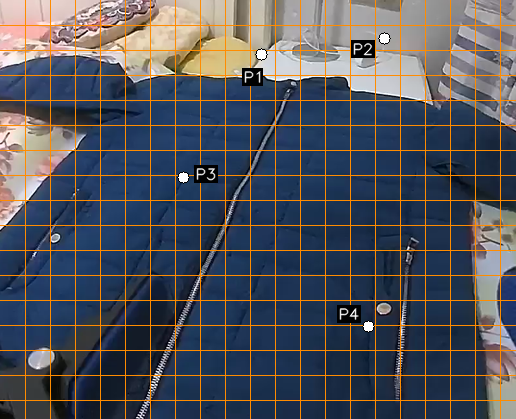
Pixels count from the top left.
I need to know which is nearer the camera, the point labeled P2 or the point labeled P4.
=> The point labeled P4.
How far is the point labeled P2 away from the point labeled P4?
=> Roughly 119.4 centimeters.
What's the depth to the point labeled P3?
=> Roughly 48.6 centimeters.
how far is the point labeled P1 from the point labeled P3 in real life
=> Roughly 95.5 centimeters.
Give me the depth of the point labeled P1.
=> Roughly 130.1 centimeters.
